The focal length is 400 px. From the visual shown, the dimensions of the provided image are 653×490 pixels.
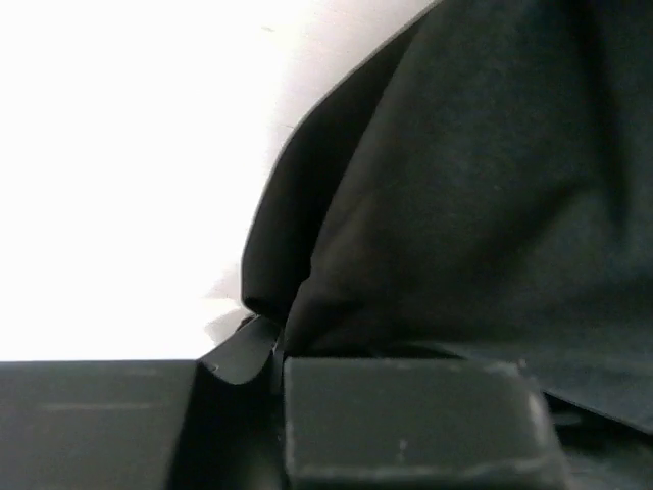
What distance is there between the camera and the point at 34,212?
113 mm

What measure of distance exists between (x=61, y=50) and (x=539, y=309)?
13.7cm

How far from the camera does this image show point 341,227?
0.374ft

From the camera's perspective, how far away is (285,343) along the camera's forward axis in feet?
0.299

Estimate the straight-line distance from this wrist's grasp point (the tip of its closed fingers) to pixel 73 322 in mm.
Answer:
89

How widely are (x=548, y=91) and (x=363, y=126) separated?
44 mm

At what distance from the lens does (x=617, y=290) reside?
4.43 inches

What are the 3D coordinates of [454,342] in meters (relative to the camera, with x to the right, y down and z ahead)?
(0.041, 0.028, 0.121)

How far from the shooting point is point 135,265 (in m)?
0.133

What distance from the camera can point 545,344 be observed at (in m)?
0.122

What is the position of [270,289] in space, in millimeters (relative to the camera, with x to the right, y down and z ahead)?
(-15, 13, 127)

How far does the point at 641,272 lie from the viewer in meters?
0.108

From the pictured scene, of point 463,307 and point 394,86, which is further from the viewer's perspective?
point 463,307

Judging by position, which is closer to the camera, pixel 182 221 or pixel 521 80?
pixel 521 80

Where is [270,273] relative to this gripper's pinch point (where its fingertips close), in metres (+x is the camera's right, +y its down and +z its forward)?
(-0.010, -0.009, -0.024)

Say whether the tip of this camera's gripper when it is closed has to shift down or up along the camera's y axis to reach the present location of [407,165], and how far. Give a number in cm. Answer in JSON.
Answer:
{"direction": "up", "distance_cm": 3.8}

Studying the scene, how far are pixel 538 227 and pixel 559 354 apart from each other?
1.74 inches

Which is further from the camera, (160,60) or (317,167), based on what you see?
(317,167)

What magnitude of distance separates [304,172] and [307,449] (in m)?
0.089

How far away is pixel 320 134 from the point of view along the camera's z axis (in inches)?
4.10

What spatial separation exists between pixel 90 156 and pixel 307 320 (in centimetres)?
7.0

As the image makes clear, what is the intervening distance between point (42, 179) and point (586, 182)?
14.3cm

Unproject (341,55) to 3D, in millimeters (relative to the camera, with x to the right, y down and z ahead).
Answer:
(5, -43, 90)

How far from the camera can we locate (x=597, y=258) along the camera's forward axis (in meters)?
0.109

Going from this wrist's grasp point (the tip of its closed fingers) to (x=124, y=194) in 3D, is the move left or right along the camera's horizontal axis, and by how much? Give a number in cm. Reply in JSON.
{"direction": "left", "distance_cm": 4.9}
